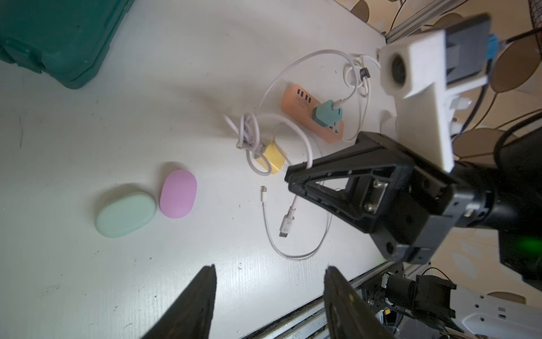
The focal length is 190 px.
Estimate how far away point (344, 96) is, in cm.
51.0
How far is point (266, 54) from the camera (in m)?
0.384
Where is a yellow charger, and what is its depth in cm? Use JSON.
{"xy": [274, 156], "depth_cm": 32.7}
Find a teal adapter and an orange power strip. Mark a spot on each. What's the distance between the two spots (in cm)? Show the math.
Teal adapter: pixel (327, 113), depth ≈ 36.2 cm
Orange power strip: pixel (295, 100), depth ≈ 36.9 cm
Offset in the image plane ≈ 6.4 cm
Depth offset = 36.9 - 36.2 = 0.7 cm
Distance = √(offset in the image plane² + depth offset²) = √(6.4² + 0.7²) = 6.4 cm
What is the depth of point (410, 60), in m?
0.126
